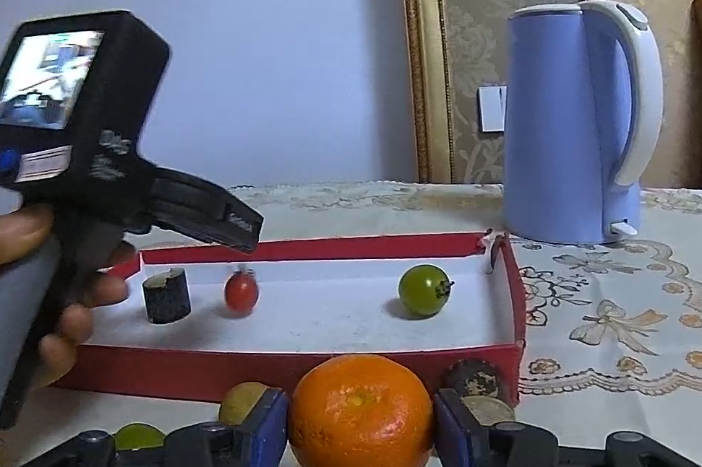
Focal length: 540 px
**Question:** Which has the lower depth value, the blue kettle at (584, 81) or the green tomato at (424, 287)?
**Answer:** green tomato

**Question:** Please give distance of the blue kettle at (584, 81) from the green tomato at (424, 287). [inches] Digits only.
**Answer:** 10

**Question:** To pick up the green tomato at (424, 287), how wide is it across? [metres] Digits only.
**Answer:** 0.03

